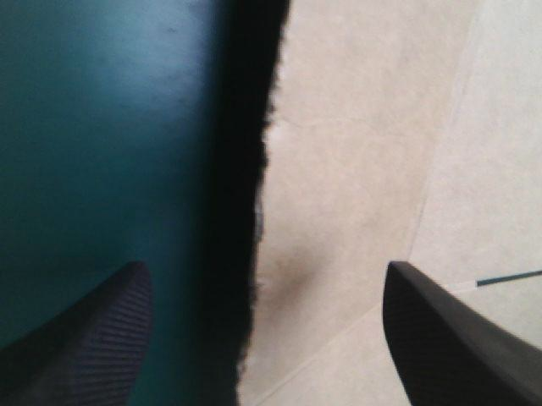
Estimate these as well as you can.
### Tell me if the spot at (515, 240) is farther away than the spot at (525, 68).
yes

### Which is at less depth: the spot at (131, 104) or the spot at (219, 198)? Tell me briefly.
the spot at (131, 104)

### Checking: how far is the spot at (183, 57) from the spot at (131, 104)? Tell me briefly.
It comes to 0.8 inches.

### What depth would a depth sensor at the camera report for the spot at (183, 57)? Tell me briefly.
It's about 4.7 inches away.

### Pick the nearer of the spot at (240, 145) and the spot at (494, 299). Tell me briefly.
Closer: the spot at (240, 145)

